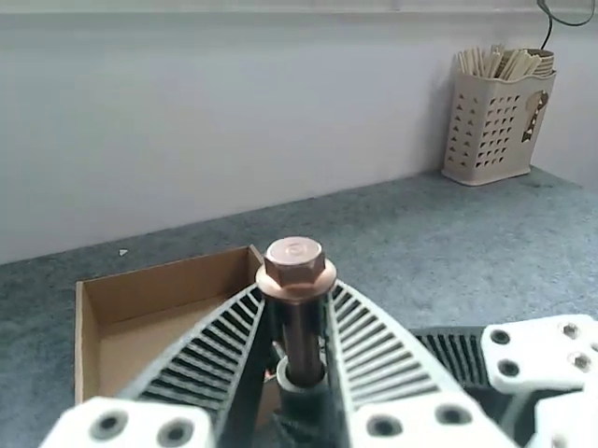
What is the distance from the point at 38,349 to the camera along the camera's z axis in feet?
1.086

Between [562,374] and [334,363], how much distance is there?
0.063m

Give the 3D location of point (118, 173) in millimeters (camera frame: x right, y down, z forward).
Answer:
(-195, -56, 458)

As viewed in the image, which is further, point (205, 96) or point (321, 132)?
point (321, 132)

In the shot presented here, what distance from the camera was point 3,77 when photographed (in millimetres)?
371

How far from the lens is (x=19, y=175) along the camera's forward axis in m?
0.416

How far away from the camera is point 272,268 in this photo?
0.381 feet

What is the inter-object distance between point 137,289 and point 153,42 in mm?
239

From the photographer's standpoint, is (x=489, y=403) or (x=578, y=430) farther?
(x=489, y=403)

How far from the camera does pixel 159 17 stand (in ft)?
1.323

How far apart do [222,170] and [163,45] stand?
0.151m

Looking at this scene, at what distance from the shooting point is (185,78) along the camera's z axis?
1.452 ft

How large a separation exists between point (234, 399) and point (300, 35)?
46.3cm

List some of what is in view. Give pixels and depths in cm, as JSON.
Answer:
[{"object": "copper-headed bolt", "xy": [295, 264], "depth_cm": 11.2}]

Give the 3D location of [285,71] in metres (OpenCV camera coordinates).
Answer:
(-0.015, -0.177, 0.489)

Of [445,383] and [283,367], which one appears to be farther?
[283,367]

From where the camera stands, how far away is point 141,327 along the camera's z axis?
13.90 inches

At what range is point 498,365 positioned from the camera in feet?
0.398
